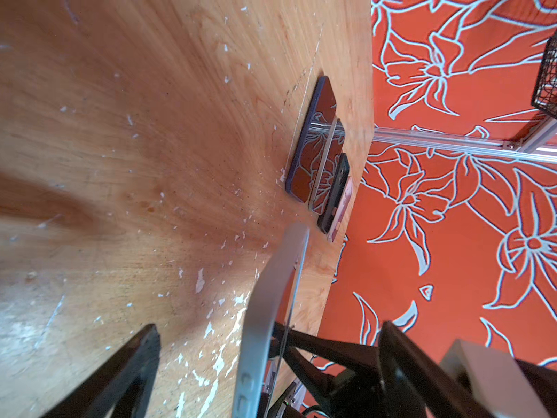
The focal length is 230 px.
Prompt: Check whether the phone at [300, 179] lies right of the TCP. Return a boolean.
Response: True

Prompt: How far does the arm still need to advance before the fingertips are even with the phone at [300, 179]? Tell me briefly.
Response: About 220 mm, forward only.

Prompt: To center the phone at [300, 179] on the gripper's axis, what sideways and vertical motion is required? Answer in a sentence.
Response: Go 49 mm right and 24 mm down.

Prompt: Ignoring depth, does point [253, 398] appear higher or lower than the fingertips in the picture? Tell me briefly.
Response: In the picture, point [253, 398] appears lower than the fingertips.

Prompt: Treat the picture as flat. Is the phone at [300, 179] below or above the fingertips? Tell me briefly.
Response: In the picture, the phone at [300, 179] is above the fingertips.

